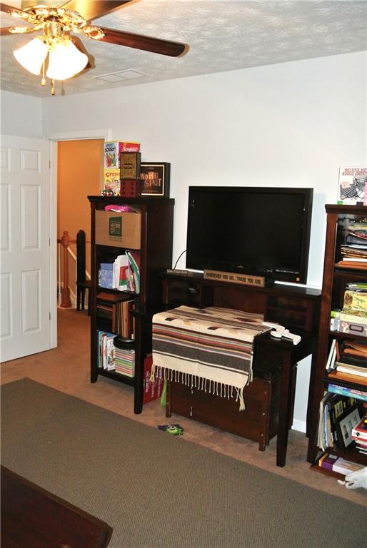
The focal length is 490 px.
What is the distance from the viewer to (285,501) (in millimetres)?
2564

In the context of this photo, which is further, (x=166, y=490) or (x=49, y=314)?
(x=49, y=314)

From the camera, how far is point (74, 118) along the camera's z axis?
4.52 m

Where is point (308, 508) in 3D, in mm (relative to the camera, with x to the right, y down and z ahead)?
(648, 1212, 2516)

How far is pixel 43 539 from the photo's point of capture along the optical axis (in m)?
1.34

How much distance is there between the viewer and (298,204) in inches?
122

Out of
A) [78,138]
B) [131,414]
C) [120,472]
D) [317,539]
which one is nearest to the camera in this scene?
[317,539]

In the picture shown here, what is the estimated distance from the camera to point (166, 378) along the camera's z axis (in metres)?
3.38

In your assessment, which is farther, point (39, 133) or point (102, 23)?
point (39, 133)

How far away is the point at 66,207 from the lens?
6.96 meters

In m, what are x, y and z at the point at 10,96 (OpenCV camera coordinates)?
(-1.60, -1.64, 4.50)

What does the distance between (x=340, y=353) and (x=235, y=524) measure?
112 cm

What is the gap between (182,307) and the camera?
11.4 ft

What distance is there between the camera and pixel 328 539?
7.51 ft

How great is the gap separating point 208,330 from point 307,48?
1.78m

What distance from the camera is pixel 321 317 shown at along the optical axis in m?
2.84

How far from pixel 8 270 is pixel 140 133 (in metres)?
1.73

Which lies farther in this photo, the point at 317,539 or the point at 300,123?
the point at 300,123

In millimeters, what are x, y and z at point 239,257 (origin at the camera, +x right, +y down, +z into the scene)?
(390, -112, 3389)

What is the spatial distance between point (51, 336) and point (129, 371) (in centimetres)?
137

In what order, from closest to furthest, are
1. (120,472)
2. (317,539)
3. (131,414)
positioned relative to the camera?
(317,539), (120,472), (131,414)

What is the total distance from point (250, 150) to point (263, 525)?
234 cm

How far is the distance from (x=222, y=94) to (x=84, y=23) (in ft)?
5.77
